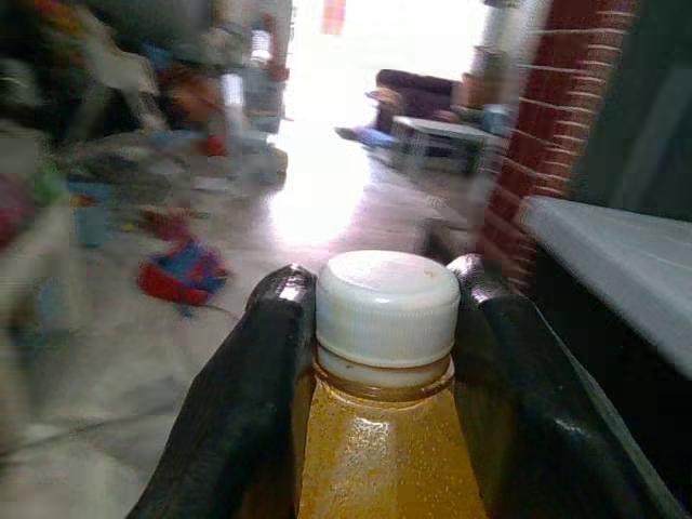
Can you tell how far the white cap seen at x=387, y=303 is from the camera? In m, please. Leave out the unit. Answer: 0.076
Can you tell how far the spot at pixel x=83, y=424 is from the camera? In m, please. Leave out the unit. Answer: 0.978
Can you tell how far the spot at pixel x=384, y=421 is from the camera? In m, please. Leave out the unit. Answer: 0.084
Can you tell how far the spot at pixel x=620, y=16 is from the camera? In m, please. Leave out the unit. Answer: 0.523
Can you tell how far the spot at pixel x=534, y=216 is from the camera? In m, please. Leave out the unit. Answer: 0.567
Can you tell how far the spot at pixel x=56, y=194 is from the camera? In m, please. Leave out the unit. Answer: 1.013
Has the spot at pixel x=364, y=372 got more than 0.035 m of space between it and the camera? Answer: yes
